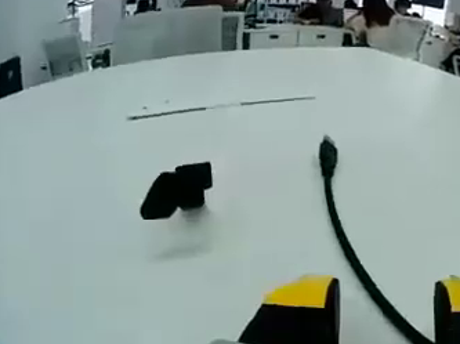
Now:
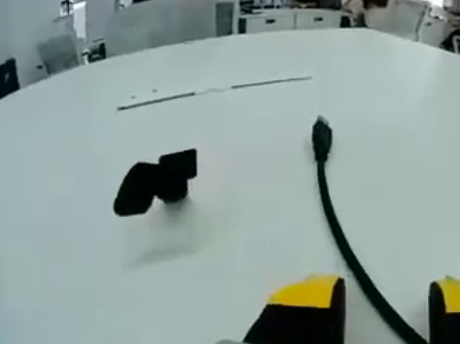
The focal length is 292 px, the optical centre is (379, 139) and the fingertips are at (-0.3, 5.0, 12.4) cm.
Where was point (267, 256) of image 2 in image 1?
[279, 261]
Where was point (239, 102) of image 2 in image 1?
[248, 119]
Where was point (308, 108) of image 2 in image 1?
[314, 127]
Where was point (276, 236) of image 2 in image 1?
[288, 244]
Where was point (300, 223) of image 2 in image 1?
[307, 234]
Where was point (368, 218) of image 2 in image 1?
[371, 231]
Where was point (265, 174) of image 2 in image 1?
[276, 188]
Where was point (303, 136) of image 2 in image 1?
[310, 153]
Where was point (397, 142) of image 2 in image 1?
[397, 161]
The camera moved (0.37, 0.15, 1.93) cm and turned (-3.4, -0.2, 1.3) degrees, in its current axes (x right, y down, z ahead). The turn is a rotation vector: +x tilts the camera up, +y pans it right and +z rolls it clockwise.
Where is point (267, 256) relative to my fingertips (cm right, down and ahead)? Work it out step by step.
Same point in image 1: (279, 261)
Lens distortion: too large to triangulate
Depth by eye ≈ 13.5 cm
Right of the camera ≈ -5.8 cm
Down from the camera ≈ 6.1 cm
Offset = (right, down, depth) − fingertips = (-5.8, 6.1, 13.5) − (-0.3, 5.0, 12.4) = (-5.5, 1.1, 1.1) cm
Is that point where the fingertips would close? no
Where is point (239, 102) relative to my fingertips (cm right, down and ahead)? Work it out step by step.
Same point in image 1: (248, 119)
Lens distortion: too large to triangulate
Depth by eye ≈ 31.7 cm
Right of the camera ≈ -16.6 cm
Down from the camera ≈ -4.3 cm
Offset = (right, down, depth) − fingertips = (-16.6, -4.3, 31.7) − (-0.3, 5.0, 12.4) = (-16.3, -9.3, 19.3) cm
Is that point where the fingertips would close? no
